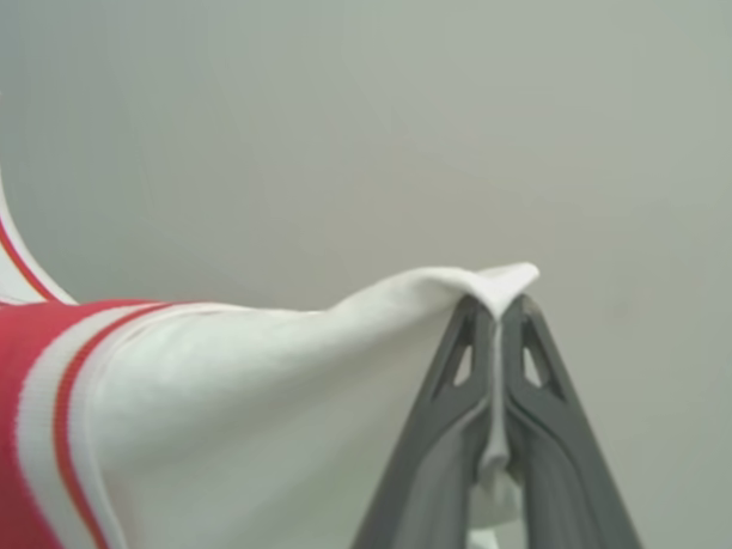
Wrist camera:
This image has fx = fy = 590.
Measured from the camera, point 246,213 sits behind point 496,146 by 12.3 cm.
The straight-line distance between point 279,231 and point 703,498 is 41.2 cm.
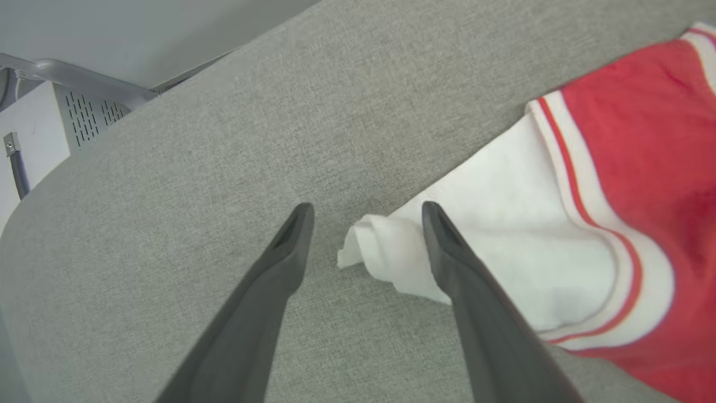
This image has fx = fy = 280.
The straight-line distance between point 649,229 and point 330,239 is 14.3 cm.
